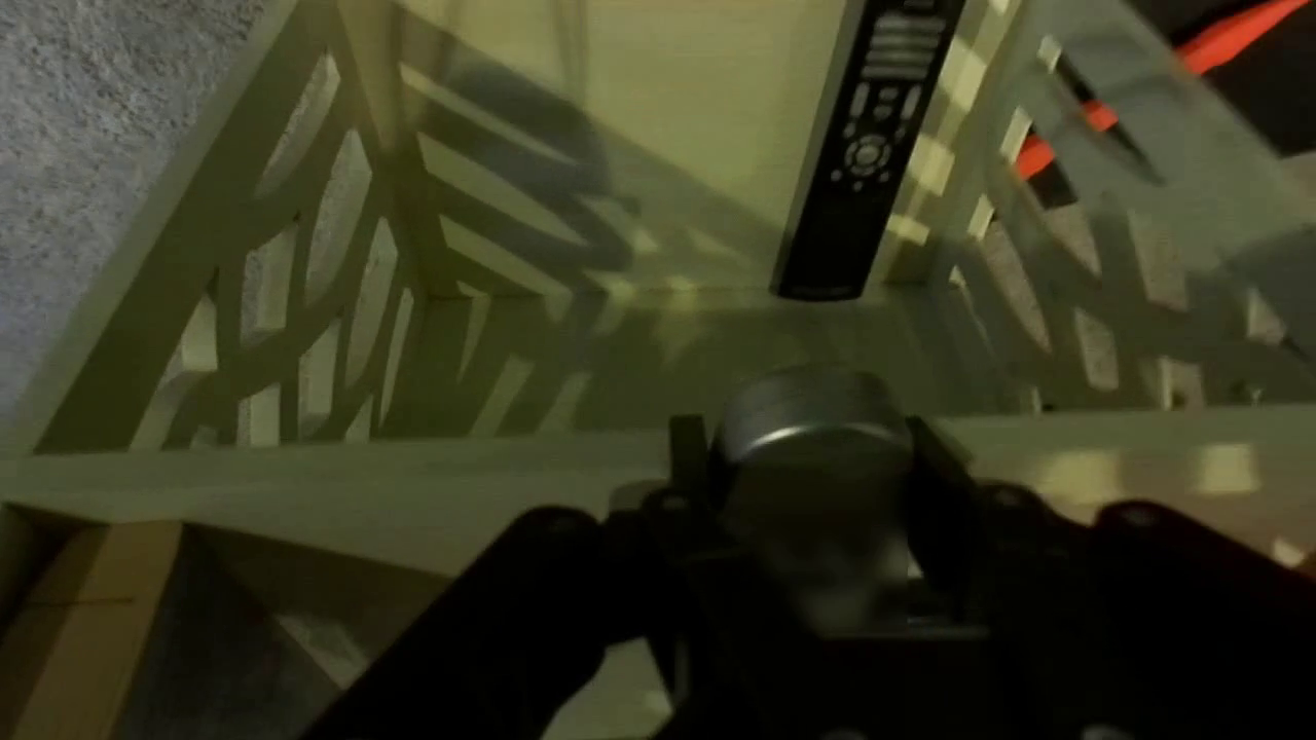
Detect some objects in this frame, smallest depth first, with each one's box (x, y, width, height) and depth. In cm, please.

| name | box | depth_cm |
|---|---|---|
| brown cardboard box | [0, 522, 336, 218] | 17.0 |
| black remote control | [773, 0, 190, 301] | 44.3 |
| red strap | [1017, 0, 291, 180] | 49.7 |

